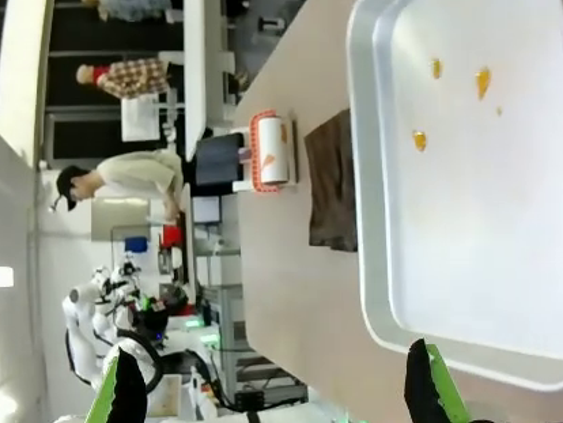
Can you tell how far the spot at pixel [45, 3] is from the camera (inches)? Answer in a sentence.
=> In this image, the depth of the spot at pixel [45, 3] is roughly 205.2 inches.
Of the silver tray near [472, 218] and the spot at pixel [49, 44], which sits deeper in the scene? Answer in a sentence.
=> As for the silver tray near [472, 218] and the spot at pixel [49, 44], the farther away is the spot at pixel [49, 44].
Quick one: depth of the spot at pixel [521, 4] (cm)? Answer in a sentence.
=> The spot at pixel [521, 4] has a depth from the camera of 30.0 centimeters.
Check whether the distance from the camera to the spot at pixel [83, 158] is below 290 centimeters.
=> no
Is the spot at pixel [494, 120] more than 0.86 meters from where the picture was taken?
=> no
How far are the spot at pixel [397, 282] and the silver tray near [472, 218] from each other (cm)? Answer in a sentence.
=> The 3D distance between the spot at pixel [397, 282] and the silver tray near [472, 218] comes to 13.5 centimeters.
